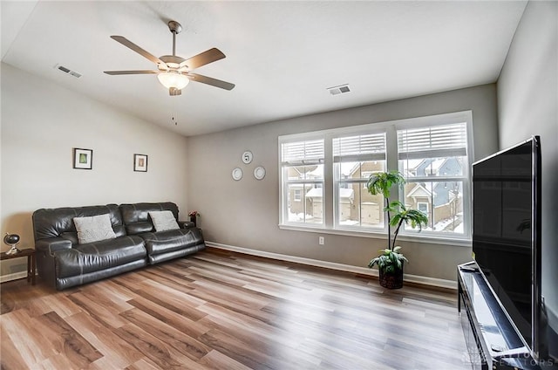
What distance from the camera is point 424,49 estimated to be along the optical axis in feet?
8.09

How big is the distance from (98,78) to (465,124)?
525cm

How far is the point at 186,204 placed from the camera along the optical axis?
609 cm

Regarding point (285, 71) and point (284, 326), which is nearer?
point (284, 326)

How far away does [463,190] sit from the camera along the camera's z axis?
3104 mm

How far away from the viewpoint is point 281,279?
3541 millimetres

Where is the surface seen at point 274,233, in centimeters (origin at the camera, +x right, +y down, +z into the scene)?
(-9, 90, 463)

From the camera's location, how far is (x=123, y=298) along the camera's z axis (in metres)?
2.96

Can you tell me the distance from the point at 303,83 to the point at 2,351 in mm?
3943

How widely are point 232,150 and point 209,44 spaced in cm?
265

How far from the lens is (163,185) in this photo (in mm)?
5621

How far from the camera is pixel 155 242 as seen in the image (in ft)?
13.7

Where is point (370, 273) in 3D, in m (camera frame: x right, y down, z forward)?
(1.35, 1.30, 3.63)

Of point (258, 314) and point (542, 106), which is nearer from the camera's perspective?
point (542, 106)

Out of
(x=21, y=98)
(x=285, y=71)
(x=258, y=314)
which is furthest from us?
(x=21, y=98)

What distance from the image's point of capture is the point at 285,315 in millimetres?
2555

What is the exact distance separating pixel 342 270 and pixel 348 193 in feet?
3.98

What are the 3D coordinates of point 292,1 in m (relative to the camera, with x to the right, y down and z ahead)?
(0.11, -1.54, 2.08)

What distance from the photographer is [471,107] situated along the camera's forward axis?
120 inches

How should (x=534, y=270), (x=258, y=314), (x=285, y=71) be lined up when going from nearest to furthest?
(x=534, y=270)
(x=258, y=314)
(x=285, y=71)

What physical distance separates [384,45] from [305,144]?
210 cm

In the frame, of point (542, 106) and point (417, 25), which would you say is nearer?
point (542, 106)

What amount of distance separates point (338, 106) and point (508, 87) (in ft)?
6.51
